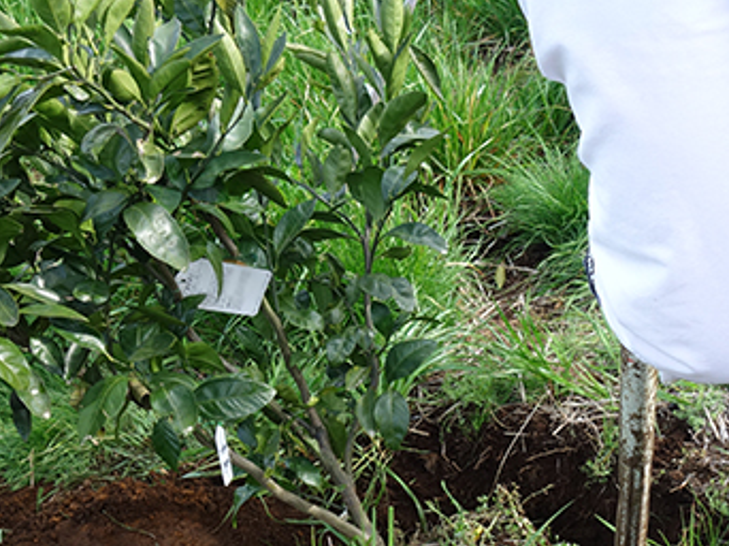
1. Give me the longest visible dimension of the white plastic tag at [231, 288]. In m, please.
0.10 metres.
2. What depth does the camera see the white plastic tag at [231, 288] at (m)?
1.63 metres.
